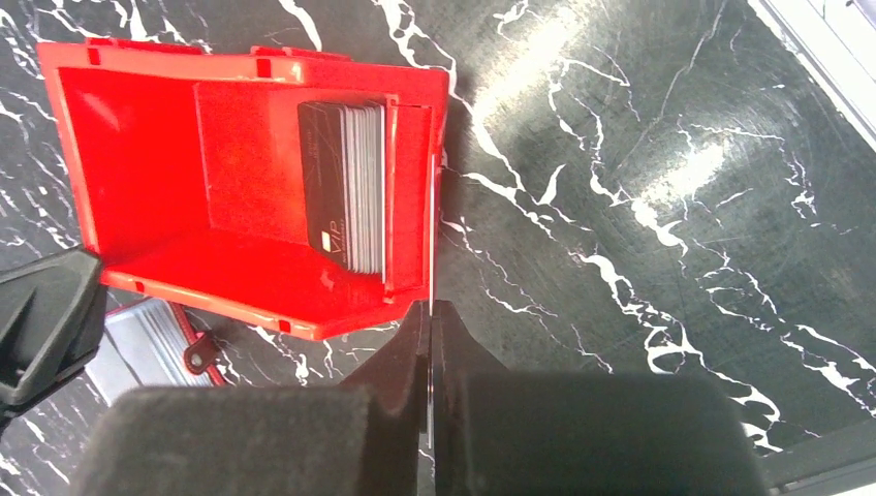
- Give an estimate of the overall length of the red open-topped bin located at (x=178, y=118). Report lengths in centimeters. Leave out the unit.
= 18
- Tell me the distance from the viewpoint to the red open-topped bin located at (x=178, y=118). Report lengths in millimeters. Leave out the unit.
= 264
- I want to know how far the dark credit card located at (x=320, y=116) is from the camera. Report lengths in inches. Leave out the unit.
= 9
